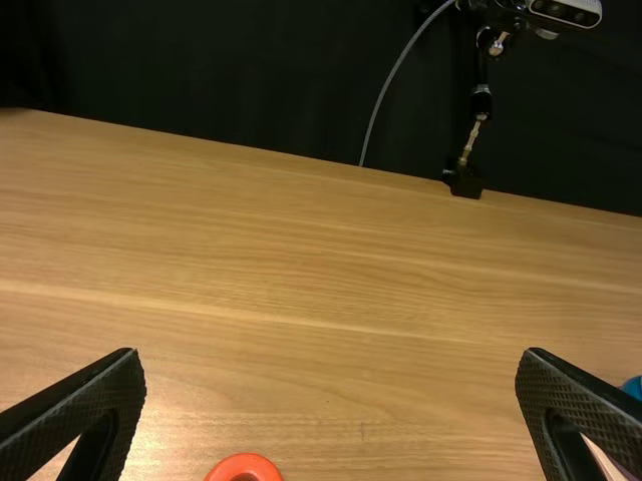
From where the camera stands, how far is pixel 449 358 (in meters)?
0.31

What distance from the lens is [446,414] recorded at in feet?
0.88

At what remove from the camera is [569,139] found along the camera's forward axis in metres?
0.69

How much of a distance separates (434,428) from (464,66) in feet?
1.79

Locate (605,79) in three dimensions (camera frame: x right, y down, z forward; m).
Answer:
(0.467, -0.265, 0.645)

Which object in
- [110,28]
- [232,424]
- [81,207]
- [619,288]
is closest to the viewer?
[232,424]

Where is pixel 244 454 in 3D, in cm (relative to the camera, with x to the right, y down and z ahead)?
(-4.1, 11.1, 20.1)

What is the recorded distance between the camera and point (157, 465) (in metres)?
0.21

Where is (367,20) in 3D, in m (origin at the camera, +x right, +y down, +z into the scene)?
(0.063, -0.317, 0.566)

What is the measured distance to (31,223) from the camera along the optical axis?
349 millimetres

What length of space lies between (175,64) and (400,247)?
0.44 m

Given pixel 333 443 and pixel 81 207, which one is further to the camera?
pixel 81 207

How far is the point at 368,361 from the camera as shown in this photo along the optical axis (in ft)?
0.97

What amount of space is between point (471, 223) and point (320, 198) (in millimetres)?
208

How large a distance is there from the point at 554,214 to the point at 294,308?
49.1 cm

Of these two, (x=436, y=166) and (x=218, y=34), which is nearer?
(x=218, y=34)

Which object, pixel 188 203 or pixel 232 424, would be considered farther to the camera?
pixel 188 203

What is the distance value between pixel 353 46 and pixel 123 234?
0.43m

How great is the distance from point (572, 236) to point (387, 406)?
0.44m

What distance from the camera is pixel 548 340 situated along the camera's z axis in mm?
356

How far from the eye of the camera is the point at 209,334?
0.939ft

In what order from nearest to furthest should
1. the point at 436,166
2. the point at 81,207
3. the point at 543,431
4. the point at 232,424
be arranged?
the point at 543,431 → the point at 232,424 → the point at 81,207 → the point at 436,166

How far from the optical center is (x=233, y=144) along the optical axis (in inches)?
23.56
